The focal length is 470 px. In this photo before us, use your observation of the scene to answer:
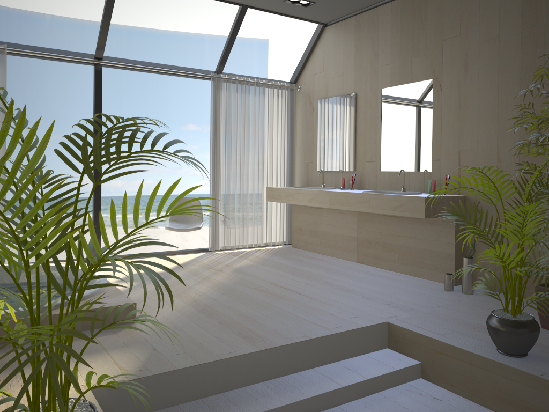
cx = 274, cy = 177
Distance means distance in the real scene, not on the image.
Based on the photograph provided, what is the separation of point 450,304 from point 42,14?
14374 millimetres

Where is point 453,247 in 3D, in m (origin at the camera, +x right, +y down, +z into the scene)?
(1.54, 0.60, 4.07)

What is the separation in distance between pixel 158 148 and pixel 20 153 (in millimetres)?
14544

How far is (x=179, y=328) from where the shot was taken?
2.89 m

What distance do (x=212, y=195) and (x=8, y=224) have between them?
14.4ft

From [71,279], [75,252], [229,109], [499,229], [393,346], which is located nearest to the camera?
[75,252]

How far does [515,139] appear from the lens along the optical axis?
3.76 metres

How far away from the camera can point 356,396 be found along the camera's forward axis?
8.39 feet

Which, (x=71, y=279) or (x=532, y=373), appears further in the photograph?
(x=71, y=279)

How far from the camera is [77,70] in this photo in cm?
1440

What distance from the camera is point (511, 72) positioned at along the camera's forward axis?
378 cm

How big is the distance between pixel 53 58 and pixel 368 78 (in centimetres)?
323

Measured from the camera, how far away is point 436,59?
439 cm

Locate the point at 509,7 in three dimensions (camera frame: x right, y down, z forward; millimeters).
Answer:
(1884, -1363, 3802)

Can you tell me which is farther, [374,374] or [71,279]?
[71,279]

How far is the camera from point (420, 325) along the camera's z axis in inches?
118

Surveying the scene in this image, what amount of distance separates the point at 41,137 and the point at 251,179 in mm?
10497

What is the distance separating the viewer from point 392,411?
244cm

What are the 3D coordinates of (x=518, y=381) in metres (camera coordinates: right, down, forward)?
(1.21, 1.00, 2.34)

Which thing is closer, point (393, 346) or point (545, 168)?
point (393, 346)

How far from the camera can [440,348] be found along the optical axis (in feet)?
8.95

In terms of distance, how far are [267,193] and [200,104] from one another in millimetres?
10566

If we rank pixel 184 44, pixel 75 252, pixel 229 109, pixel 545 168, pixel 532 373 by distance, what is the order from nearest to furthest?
pixel 75 252 < pixel 532 373 < pixel 545 168 < pixel 229 109 < pixel 184 44
